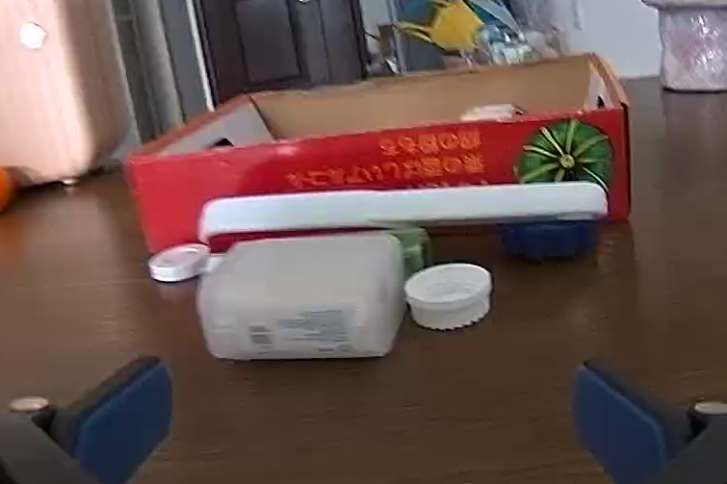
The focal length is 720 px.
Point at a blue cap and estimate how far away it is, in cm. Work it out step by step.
Position in the image: (547, 238)
Edges: (501, 242), (595, 239)
Span in the image = sqrt((595 - 501)^2 + (242 - 239)^2) = 94 px
Physical span ≈ 5.2 cm
Depth = focal length * physical span / span in the image = 720 * 5.2 / 94 = 39.8 cm
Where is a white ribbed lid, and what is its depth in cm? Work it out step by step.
Position in the image: (448, 295)
Edges: (406, 302), (493, 292)
Span in the image = sqrt((493 - 406)^2 + (302 - 292)^2) = 88 px
Physical span ≈ 4.1 cm
Depth = focal length * physical span / span in the image = 720 * 4.1 / 88 = 33.5 cm
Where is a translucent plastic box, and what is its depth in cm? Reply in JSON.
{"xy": [301, 298], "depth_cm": 30.7}
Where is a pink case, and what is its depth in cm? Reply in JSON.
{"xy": [8, 77], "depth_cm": 72.5}
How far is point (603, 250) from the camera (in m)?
0.378
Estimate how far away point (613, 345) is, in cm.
28.7
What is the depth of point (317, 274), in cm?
32.2
